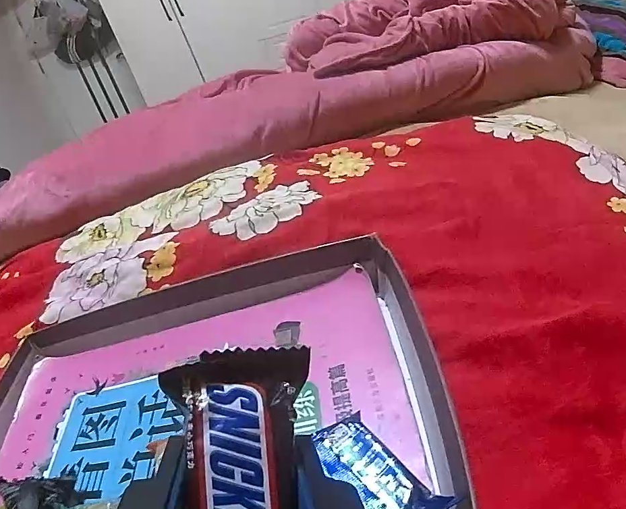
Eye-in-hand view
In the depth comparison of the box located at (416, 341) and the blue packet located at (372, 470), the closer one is the blue packet.
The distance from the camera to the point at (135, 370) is 26.5 cm.
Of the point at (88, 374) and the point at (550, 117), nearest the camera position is the point at (88, 374).
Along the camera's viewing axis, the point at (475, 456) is 15.8 cm out.
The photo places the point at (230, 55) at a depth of 235.5 cm.
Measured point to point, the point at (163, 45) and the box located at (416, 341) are 265.8 cm apart.
